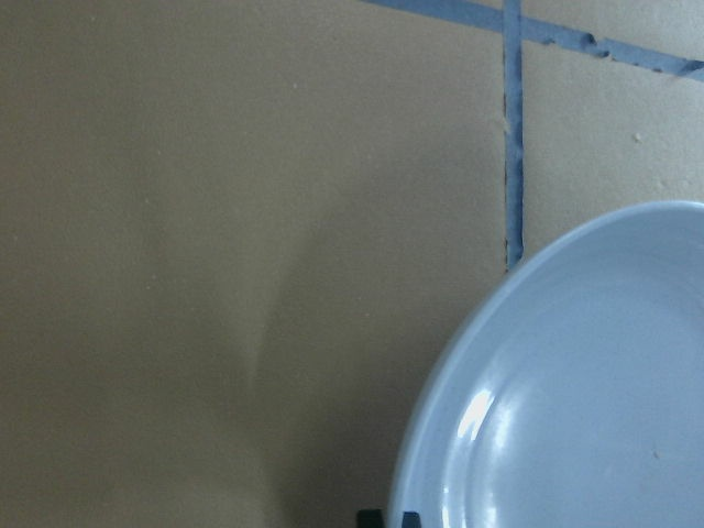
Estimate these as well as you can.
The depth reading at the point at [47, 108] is 144 millimeters.
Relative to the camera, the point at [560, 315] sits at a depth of 198 millimeters.
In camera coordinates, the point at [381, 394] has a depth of 188 millimeters.
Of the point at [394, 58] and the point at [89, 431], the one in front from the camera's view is the point at [89, 431].
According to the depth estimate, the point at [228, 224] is 166 millimeters from the camera.
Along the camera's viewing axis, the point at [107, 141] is 151 millimeters out.
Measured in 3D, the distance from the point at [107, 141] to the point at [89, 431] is 85 millimeters.
